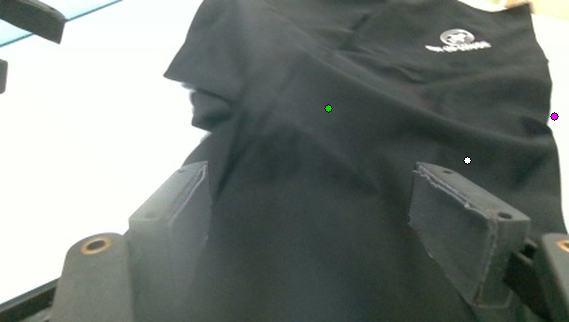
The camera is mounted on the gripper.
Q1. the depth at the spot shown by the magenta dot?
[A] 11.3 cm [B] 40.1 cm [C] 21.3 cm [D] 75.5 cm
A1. [C]

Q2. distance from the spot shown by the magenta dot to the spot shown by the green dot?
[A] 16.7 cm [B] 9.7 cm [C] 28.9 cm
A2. [A]

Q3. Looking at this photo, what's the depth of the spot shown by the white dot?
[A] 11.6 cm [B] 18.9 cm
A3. [B]

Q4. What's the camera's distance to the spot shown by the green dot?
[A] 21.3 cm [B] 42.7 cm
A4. [A]

